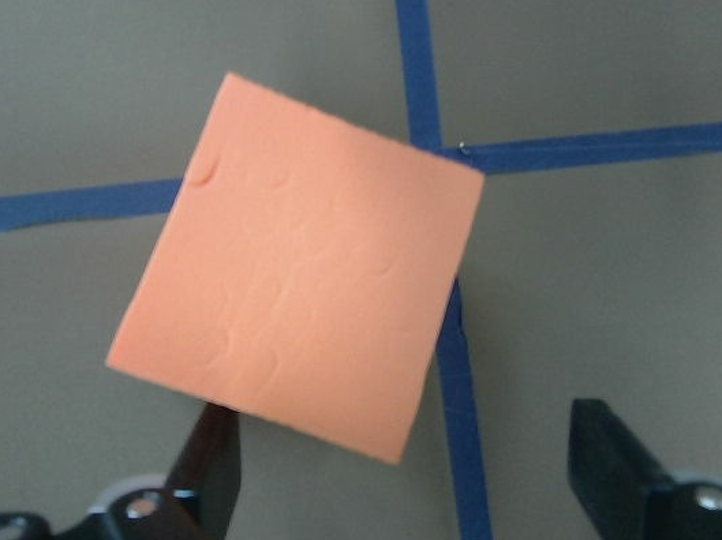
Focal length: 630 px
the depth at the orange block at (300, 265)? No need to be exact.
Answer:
0.13 metres.
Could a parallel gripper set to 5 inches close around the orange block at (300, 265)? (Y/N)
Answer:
Y.
